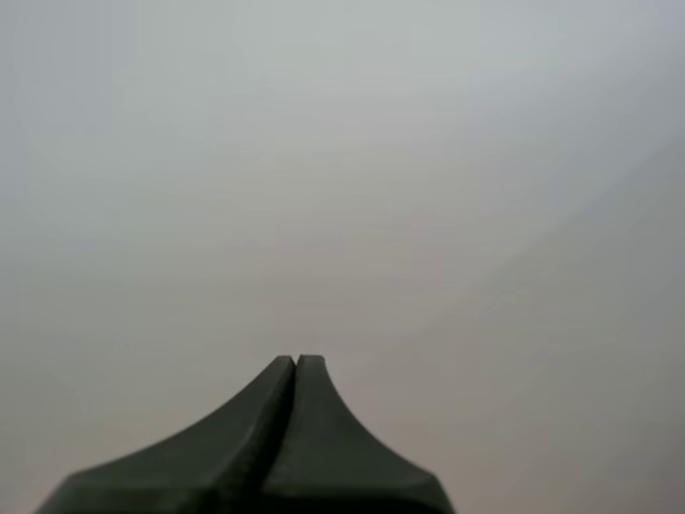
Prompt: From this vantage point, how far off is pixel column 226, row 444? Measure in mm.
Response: 64

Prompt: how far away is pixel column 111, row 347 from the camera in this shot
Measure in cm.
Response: 52.7

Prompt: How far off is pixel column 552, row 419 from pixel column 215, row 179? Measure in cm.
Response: 47.3

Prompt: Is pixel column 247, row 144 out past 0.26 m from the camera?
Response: yes

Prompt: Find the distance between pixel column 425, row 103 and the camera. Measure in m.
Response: 0.415

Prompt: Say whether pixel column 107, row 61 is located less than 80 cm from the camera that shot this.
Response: yes

